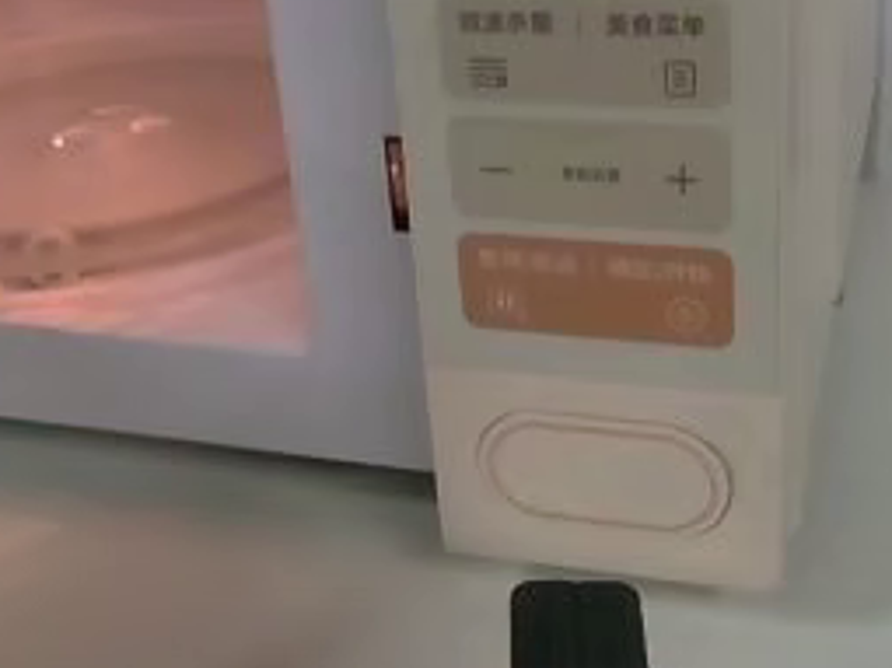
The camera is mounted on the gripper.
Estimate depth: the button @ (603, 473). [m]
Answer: 0.308 m
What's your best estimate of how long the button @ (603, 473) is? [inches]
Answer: 2.2 in
